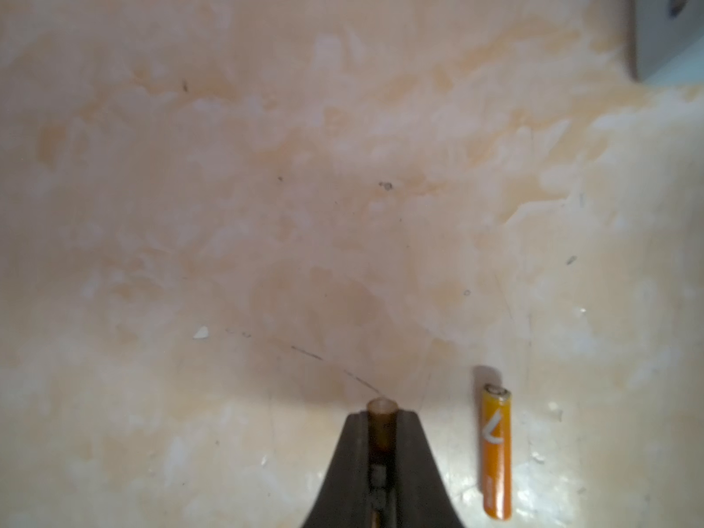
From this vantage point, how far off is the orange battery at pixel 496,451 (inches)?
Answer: 4.1 in.
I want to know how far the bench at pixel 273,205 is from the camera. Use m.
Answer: 0.132 m.
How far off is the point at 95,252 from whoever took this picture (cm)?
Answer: 14.9 cm.
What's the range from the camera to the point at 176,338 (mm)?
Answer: 141 mm.
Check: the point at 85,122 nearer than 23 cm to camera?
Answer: Yes.
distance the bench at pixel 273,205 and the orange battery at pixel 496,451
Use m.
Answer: 0.126 m.
